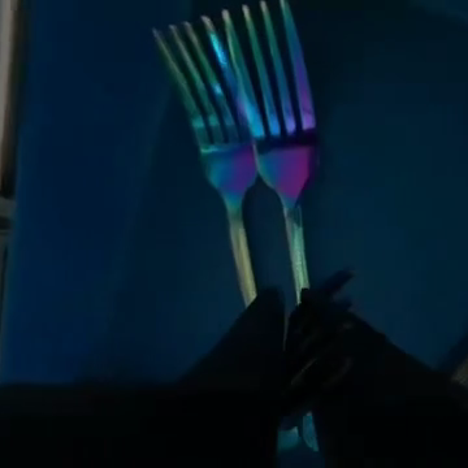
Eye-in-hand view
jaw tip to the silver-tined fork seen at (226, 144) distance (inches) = 3
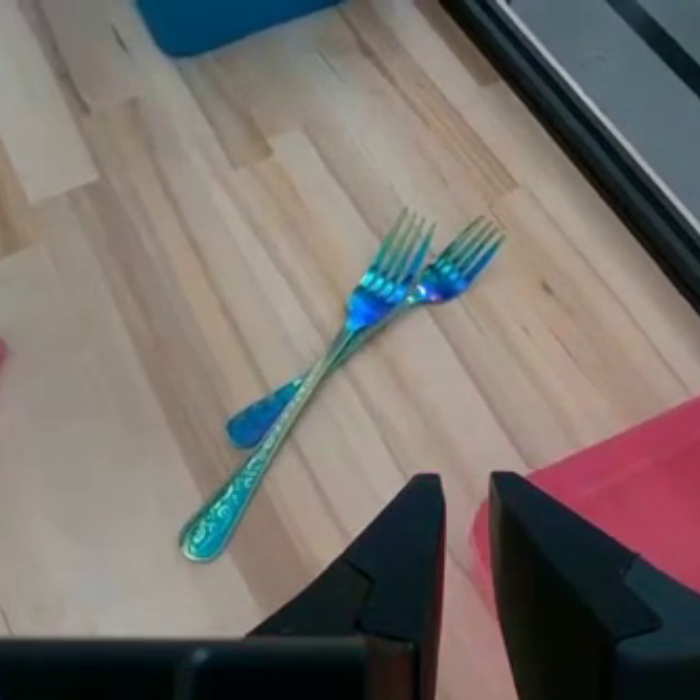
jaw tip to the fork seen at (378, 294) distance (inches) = 10
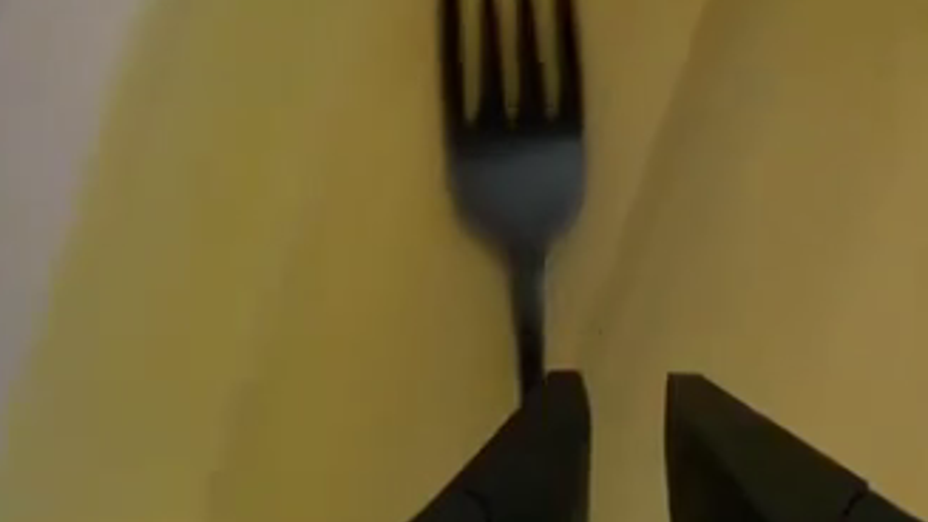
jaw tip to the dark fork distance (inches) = 3
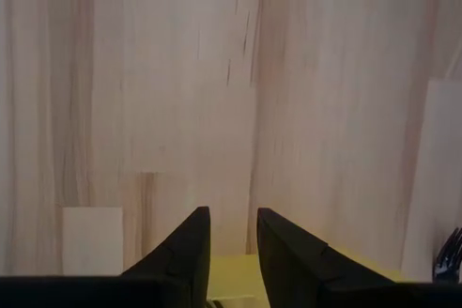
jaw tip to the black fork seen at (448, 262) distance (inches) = 10
